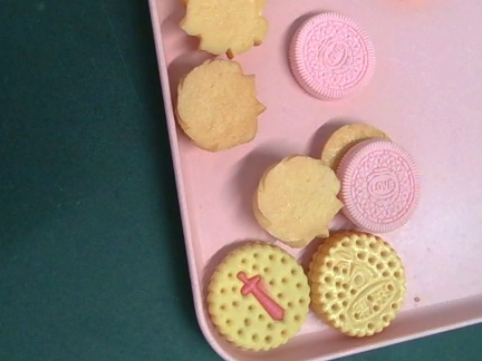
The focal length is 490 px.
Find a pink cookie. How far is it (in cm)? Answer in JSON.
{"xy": [330, 46], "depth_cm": 23.9}
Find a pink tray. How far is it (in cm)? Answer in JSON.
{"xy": [465, 96], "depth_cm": 25.8}
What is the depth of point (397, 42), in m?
0.253
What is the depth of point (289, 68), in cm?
24.1
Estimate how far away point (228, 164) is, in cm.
23.0
